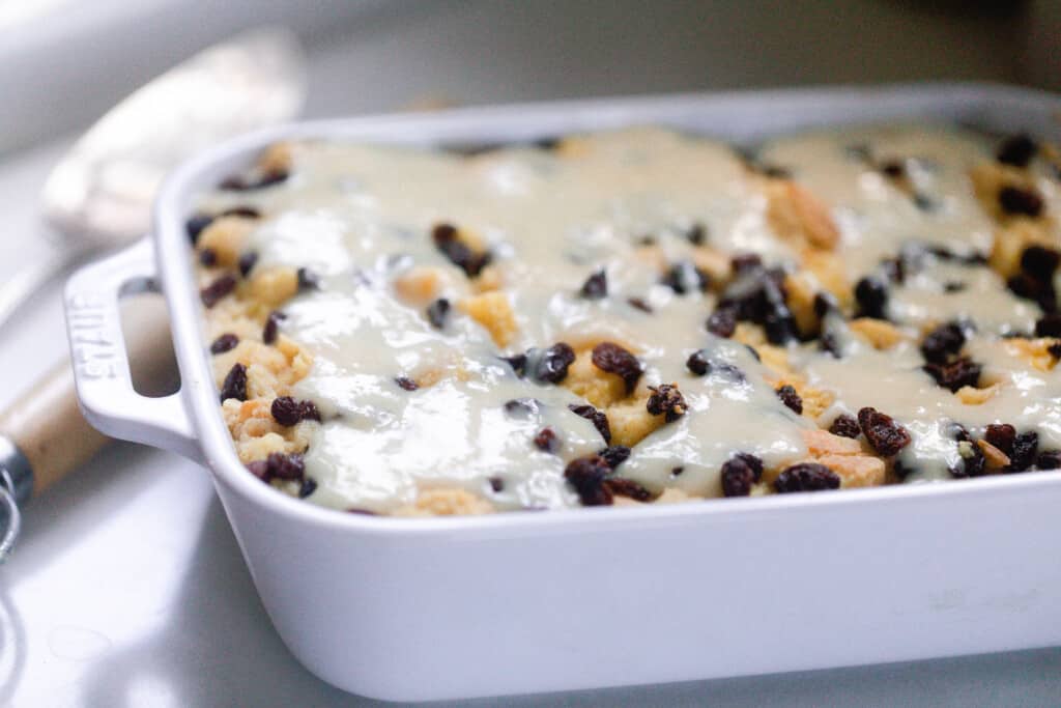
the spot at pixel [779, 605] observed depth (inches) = 22.1
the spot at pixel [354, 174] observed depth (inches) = 27.6
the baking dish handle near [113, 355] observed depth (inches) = 23.3
